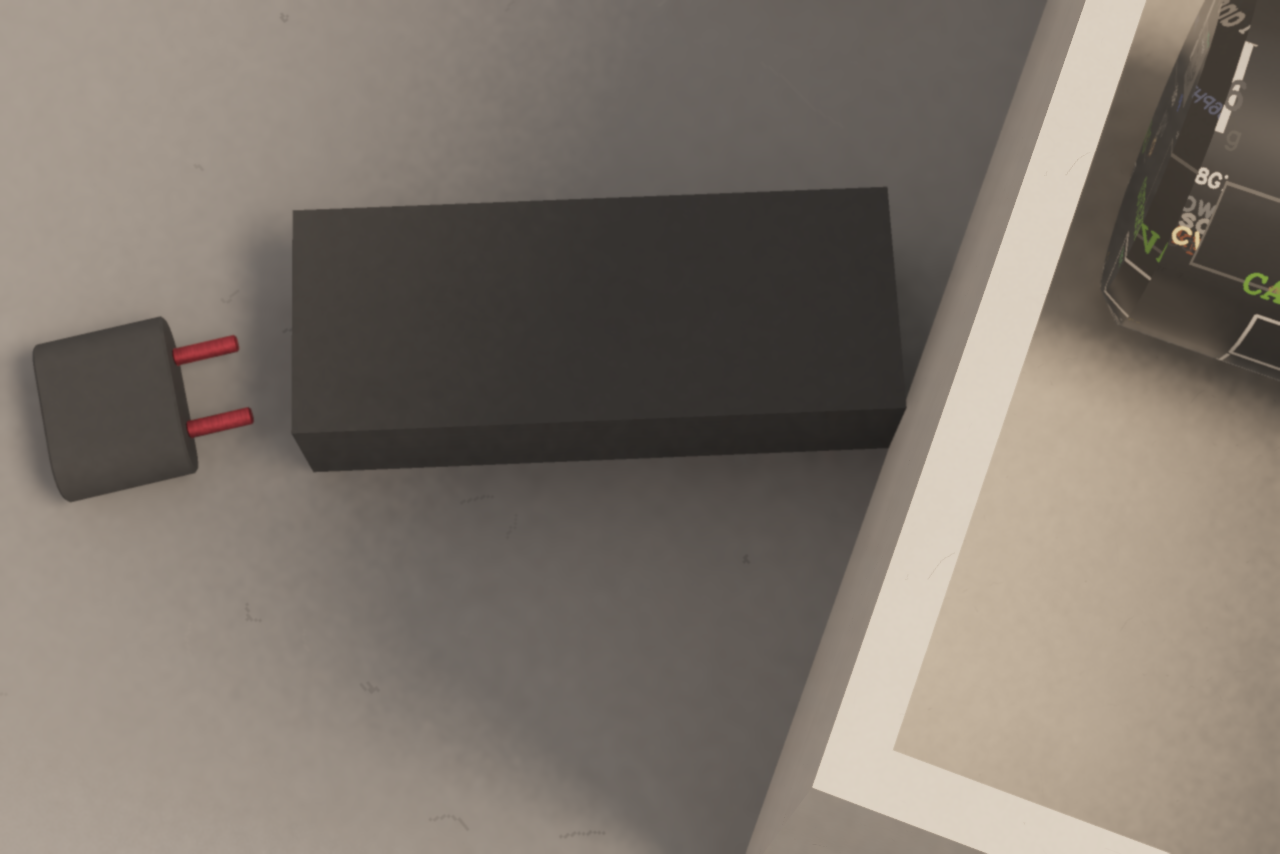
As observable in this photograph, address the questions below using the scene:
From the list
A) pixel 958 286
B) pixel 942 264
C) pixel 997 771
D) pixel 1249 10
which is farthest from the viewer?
pixel 942 264

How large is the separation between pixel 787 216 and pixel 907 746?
12.8 centimetres

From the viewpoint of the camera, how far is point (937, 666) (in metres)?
0.476

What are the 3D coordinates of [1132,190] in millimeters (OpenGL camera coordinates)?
(119, 57, -487)

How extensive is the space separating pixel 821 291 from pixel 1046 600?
92 millimetres

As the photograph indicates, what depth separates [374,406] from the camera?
0.462 metres

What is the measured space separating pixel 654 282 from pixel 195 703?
147 mm

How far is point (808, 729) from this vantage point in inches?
13.50

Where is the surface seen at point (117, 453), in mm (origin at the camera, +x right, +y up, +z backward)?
(-123, -6, -474)

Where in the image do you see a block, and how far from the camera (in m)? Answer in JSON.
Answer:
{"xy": [595, 329], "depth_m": 0.467}

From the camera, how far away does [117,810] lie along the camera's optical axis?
1.535ft

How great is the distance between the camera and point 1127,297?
0.453m

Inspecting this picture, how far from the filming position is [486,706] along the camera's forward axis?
18.71 inches

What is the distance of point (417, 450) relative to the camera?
0.478 m

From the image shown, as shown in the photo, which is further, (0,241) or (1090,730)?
(0,241)

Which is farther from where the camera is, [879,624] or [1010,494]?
[1010,494]

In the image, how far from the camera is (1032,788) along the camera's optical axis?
467 mm

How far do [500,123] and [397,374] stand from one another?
8.8 cm
